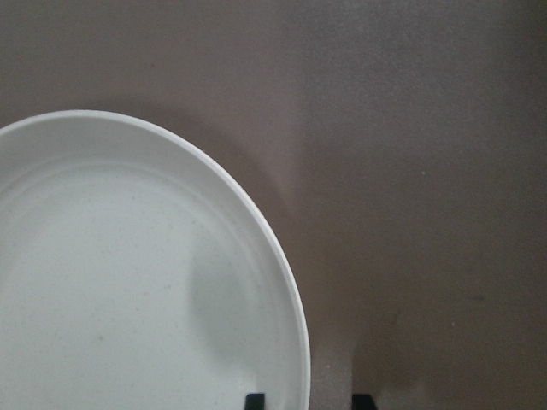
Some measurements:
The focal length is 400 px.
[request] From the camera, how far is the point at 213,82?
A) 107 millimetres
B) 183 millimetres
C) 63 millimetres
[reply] B)
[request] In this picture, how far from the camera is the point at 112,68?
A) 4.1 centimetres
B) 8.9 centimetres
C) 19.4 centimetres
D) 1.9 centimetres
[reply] C)
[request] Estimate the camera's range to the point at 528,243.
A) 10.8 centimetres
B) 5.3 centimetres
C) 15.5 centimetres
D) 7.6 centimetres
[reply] C)
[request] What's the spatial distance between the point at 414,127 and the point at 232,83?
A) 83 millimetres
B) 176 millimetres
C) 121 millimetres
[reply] A)
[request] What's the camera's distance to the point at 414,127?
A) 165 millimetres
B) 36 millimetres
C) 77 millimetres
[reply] A)
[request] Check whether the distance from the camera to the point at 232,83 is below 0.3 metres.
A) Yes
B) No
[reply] A)
